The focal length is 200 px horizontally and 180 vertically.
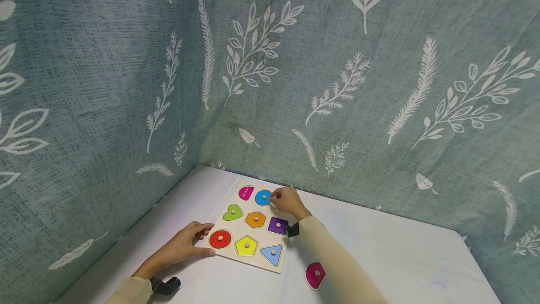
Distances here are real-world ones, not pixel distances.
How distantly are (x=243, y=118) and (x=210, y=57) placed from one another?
232 millimetres

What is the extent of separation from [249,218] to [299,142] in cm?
31.8

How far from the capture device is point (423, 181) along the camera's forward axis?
2.192 ft

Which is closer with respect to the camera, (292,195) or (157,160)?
(157,160)

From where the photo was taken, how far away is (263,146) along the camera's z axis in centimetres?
74.9

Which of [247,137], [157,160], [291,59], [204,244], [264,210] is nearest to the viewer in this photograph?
[157,160]

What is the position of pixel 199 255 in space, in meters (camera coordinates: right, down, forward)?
(-0.191, 0.287, 0.509)

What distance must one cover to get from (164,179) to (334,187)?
1.836 ft

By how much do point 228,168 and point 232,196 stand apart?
162 millimetres

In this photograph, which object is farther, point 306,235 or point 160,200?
point 160,200

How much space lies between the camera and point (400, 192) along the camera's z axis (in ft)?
2.318

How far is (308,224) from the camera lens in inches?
19.82

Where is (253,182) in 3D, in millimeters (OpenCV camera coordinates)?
(-90, 130, 776)

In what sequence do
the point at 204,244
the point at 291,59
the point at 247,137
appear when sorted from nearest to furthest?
the point at 204,244, the point at 291,59, the point at 247,137

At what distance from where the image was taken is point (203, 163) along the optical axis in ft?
2.719

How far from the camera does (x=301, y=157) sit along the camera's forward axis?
0.731m

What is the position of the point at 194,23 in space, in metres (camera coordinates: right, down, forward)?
(-0.183, -0.318, 0.454)

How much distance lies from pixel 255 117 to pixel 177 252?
1.587 feet

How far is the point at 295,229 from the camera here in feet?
1.816

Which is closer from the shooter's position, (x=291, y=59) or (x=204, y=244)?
(x=204, y=244)

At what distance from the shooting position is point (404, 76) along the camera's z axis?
54.8 centimetres

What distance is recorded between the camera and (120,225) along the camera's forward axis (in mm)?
448

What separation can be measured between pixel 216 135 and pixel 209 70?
0.273m
